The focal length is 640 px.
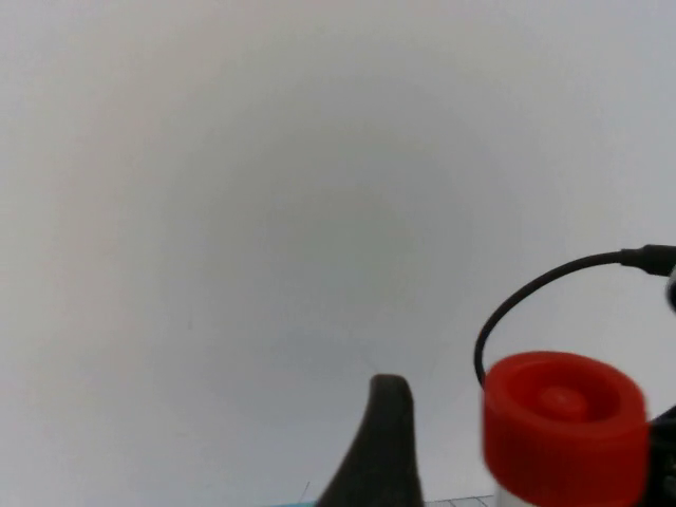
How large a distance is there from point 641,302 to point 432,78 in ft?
1.194

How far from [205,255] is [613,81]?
1.409 ft

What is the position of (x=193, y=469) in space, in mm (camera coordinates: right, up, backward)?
(-149, -213, -656)

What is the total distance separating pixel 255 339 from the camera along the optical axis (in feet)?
2.099

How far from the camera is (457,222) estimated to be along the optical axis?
25.69 inches

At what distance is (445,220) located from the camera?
649mm

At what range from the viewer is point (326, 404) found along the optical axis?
0.689 metres

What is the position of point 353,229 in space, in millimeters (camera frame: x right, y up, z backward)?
(12, 30, -629)

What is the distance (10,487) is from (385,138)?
47.4cm

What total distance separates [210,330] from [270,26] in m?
0.283

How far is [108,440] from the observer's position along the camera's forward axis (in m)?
0.617

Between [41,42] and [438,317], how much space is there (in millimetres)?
446

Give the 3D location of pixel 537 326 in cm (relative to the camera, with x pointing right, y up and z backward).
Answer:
(21.2, -7.3, -69.9)

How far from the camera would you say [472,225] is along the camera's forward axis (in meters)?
0.657

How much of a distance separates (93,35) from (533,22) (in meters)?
0.381

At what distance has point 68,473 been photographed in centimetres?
61.0

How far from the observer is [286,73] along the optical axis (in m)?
0.566

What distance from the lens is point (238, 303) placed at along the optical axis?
623mm
